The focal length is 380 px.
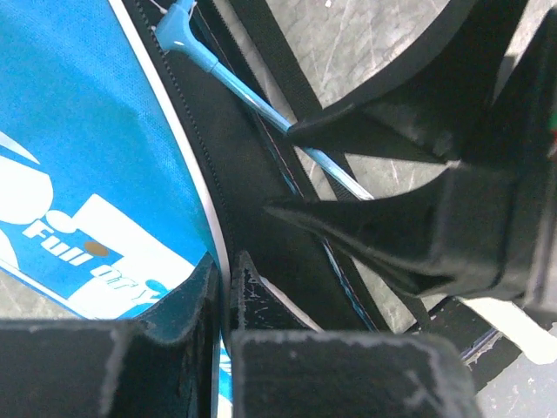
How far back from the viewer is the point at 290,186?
257 millimetres

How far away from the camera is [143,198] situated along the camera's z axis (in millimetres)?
174

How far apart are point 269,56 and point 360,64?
63 mm

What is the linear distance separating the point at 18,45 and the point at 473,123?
185 millimetres

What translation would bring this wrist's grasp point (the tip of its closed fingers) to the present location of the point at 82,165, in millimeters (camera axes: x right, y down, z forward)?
(-72, -39, 20)

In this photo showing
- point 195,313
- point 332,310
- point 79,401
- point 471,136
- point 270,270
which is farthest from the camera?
point 332,310

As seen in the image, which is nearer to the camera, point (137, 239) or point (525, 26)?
point (137, 239)

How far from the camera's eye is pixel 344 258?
0.29 meters

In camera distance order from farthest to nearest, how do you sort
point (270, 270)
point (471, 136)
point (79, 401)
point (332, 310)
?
point (332, 310) > point (270, 270) > point (471, 136) > point (79, 401)

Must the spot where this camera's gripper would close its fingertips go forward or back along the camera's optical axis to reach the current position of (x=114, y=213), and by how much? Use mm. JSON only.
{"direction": "forward", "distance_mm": 29}

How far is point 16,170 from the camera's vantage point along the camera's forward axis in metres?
0.17

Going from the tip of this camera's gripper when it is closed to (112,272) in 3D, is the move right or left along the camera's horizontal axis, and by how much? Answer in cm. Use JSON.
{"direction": "left", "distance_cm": 7.0}

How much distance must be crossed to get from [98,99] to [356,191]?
6.57 inches

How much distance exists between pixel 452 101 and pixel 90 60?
0.461 feet

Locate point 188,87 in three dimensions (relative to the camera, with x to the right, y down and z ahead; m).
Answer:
(-0.052, -0.070, 0.213)

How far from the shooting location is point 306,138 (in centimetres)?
18.0

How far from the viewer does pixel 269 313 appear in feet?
0.27

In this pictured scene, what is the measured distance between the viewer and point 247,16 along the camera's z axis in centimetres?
21.9

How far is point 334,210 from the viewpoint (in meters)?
0.14

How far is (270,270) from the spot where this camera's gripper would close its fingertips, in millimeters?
130

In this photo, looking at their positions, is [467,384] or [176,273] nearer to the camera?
[467,384]

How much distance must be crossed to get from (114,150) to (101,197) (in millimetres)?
26

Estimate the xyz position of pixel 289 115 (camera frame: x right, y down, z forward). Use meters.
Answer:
(0.006, -0.060, 0.243)

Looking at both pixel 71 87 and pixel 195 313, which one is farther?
pixel 71 87

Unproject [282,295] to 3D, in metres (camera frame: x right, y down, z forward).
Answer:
(0.002, 0.065, 0.284)

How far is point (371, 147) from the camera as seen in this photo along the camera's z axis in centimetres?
17.4

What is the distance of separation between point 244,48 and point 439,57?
0.14 m
